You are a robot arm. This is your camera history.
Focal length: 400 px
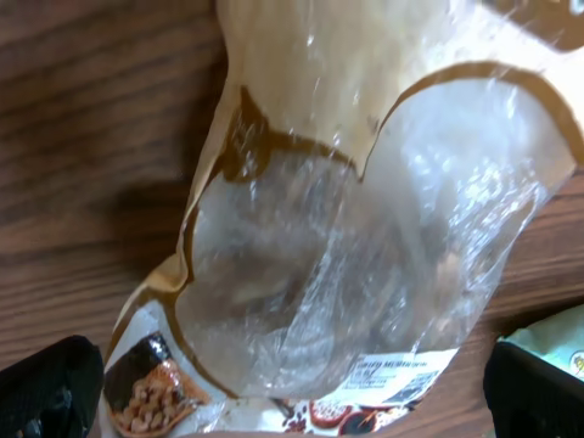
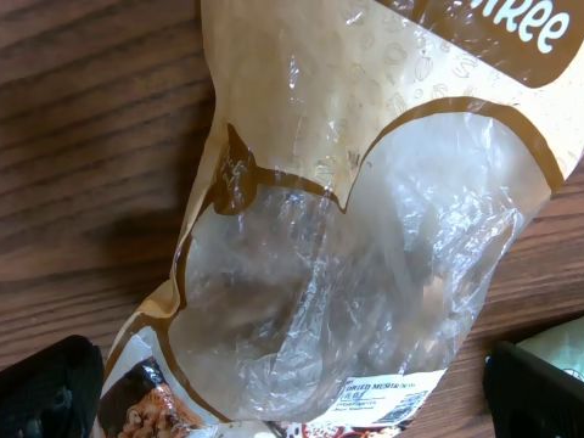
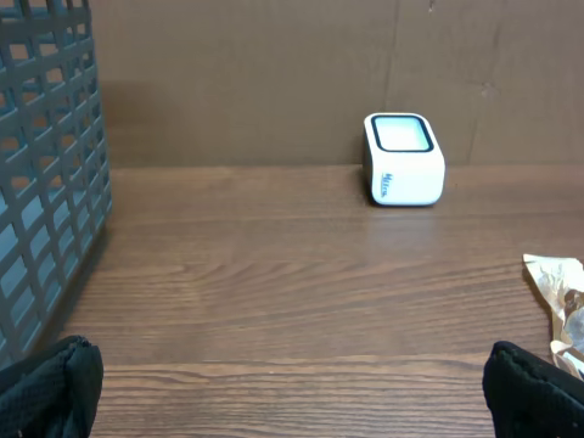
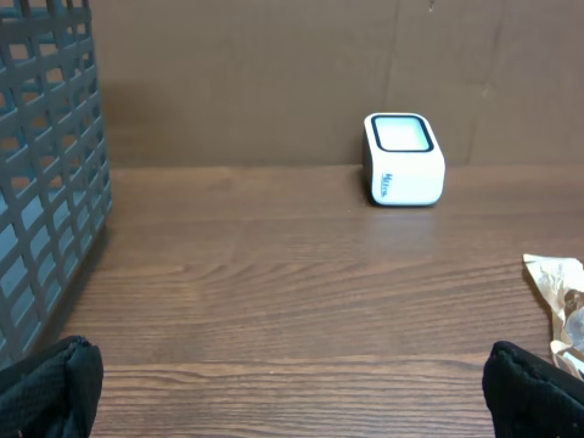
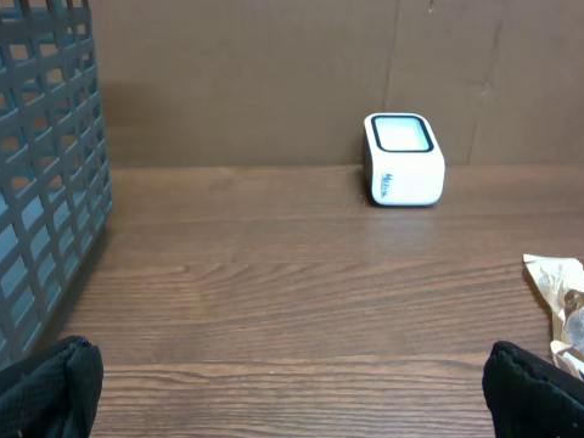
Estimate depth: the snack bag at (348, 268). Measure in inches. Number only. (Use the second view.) 4.4
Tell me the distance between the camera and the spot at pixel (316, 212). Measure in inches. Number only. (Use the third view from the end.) 19.5
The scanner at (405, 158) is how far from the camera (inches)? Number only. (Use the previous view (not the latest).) 19.1
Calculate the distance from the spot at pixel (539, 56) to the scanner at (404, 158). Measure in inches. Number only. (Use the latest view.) 10.8
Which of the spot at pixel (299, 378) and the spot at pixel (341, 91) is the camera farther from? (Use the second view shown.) spot at pixel (299, 378)
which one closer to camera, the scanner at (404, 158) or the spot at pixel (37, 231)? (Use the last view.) spot at pixel (37, 231)
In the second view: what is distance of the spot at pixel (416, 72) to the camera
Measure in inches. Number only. 3.9
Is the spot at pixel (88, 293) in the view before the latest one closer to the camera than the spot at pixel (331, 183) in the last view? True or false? true
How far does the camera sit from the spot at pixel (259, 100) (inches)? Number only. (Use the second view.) 3.5
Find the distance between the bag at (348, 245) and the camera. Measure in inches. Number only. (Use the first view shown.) 4.2
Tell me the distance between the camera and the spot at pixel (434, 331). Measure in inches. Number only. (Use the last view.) 12.8
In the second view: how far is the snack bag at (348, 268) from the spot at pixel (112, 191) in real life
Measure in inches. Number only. 3.1
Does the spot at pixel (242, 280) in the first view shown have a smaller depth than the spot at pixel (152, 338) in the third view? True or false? true
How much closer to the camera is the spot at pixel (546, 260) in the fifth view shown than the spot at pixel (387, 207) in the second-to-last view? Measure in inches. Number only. 4.6
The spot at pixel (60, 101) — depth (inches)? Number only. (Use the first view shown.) 4.4
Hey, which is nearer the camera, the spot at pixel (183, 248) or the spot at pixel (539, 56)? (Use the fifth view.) spot at pixel (183, 248)
